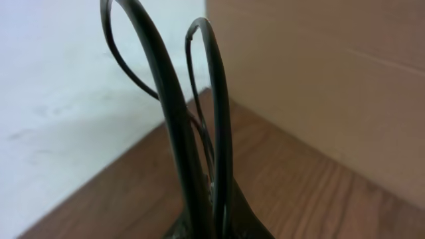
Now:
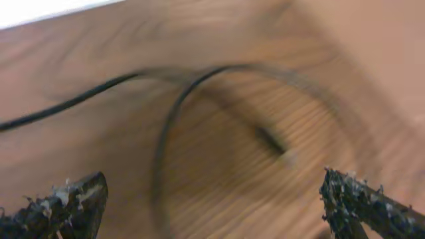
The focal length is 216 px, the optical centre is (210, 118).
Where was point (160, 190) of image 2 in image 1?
out of view
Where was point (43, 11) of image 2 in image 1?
[88, 176]
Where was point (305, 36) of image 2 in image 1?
[247, 127]
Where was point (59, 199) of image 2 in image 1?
on the gripper
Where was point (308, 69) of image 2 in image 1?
[253, 150]
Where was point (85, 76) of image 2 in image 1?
[119, 208]
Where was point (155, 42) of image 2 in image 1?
[154, 170]
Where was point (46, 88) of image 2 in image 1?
[100, 223]
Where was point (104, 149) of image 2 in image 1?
out of view
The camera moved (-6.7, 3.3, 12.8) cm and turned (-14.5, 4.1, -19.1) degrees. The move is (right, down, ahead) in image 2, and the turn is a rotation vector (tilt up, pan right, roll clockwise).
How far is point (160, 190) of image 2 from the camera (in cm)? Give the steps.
Same point in image 1: out of view, so can't triangulate
Depth: about 15.3 cm
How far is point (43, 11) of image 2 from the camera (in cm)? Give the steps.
Same point in image 1: (88, 176)
Lens distortion: small
Without the rotation = (88, 176) rotated by (14.5, -4.1, 19.1) degrees = (65, 76)
Parallax in y = 76 - 11 = 65 px
Pixels from centre = 76 - 118 = -42 px
Depth = (focal length * move down - pixels from centre * move ahead) / parallax = (216 * 3.3 - (-42) * 12.8) / 65 = (712.8 - (-537.6)) / 65 = 1250.4 / 65 = 19.2 cm
